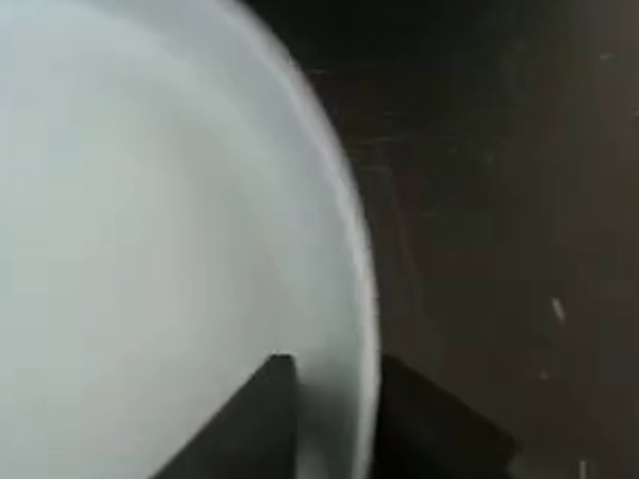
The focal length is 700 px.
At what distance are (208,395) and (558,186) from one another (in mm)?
65

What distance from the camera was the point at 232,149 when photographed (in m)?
0.125

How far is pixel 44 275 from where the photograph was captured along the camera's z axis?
4.78 inches

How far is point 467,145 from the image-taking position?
0.117 meters

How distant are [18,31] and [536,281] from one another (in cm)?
10.9

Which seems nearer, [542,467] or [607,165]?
[542,467]

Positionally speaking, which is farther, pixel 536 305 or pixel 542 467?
pixel 536 305

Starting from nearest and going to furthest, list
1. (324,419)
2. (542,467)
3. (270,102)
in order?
(542,467) < (324,419) < (270,102)

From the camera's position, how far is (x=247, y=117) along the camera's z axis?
126 millimetres

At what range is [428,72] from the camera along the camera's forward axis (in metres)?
0.123

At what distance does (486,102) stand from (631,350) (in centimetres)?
4.5

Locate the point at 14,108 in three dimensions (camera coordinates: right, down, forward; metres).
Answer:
(-0.060, -0.026, 0.133)

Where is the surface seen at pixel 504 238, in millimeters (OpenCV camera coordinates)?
(28, 0, 111)

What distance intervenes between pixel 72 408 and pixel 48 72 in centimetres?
6.7

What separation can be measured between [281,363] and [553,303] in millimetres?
41

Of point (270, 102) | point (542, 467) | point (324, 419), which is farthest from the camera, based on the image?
point (270, 102)

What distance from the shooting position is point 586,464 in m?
0.097

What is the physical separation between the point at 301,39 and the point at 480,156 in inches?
1.51

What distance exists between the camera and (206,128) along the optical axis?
12.8 cm

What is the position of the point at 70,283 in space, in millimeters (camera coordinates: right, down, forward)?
(-44, 8, 120)

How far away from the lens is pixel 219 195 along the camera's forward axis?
12.3cm

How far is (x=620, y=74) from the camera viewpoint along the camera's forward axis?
4.78 inches

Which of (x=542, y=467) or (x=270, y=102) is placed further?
(x=270, y=102)
